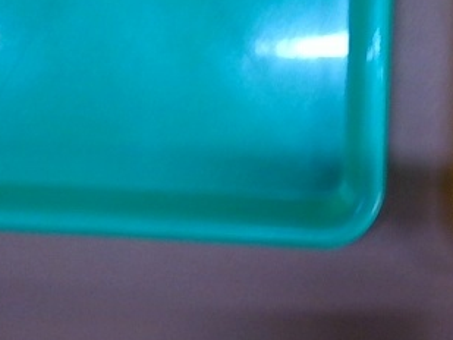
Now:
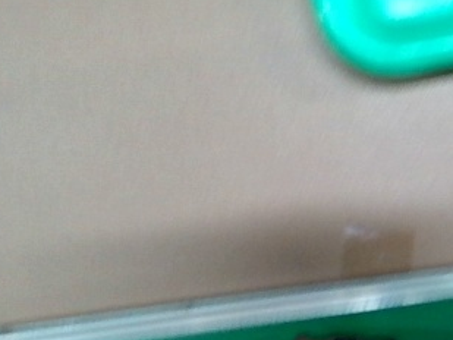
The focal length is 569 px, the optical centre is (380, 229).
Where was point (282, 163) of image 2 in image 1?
out of view
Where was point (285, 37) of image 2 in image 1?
out of view
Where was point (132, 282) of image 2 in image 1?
out of view
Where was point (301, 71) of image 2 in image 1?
out of view
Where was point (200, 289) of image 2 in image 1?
out of view
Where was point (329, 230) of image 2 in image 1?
out of view
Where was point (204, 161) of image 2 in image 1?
out of view
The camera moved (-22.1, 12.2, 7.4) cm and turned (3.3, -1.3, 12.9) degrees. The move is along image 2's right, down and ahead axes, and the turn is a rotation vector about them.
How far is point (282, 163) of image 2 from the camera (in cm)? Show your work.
Match in image 1: out of view, so can't triangulate
Depth ≈ 23.6 cm
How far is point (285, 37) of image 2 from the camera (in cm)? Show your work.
Match in image 1: out of view, so can't triangulate
Depth ≈ 22.8 cm
